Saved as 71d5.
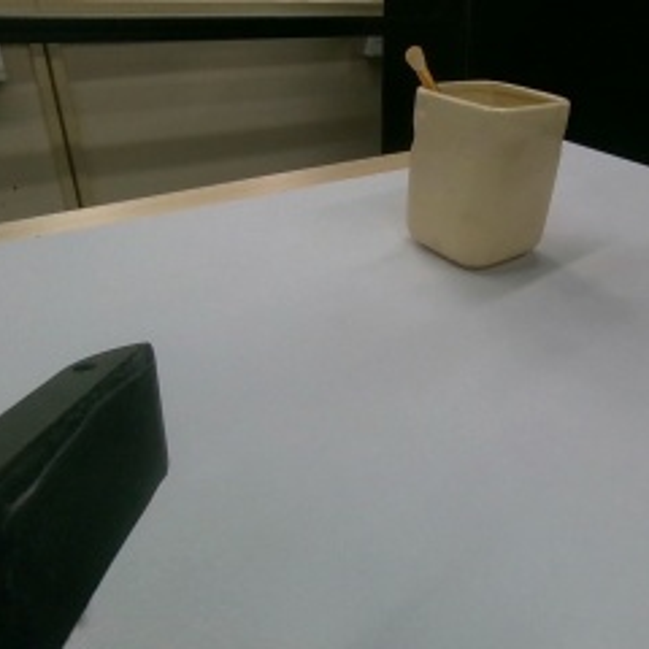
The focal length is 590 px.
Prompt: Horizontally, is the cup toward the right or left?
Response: right

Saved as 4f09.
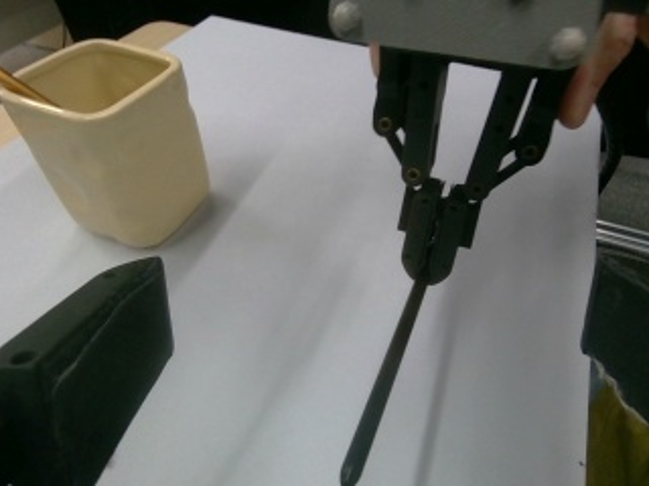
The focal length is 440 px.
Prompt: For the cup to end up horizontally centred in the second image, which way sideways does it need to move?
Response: right

